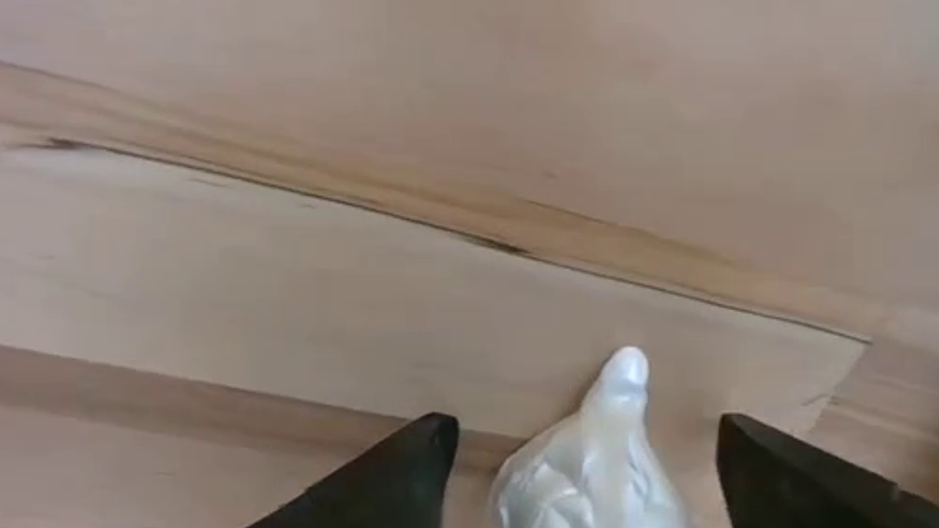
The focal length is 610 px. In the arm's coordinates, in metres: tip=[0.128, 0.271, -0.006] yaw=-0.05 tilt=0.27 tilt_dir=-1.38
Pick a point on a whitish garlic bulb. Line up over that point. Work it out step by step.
Whitish garlic bulb: at (594, 495)
Going straight down, the gripper lands at: (598, 441)
Error right in the picture ~ -0.004 m
Error up in the picture ~ 0.010 m (measured in the arm's xy plane; from this camera angle, the point appears below the landing spot)
Picture right, in the arm's axes = (cos(yaw), sin(yaw)) = (cos(-0.05), sin(-0.05)) = (0.999, -0.050)
Picture up, in the arm's axes = (-sin(yaw), cos(yaw)) = (0.050, 0.999)
Move = error right * picture right + error up * picture up = -0.004 * (0.999, -0.050) + 0.010 * (0.050, 0.999) = (-0.003, 0.010) m
Target = tip + move = (0.128, 0.271) + (-0.003, 0.010) = (0.125, 0.281) m
Length of the move = sqrt((-0.003)**2 + 0.010**2) = 0.010 m
Lined up to begin with (within 0.02 m)? 0.010 < 0.02, so yes
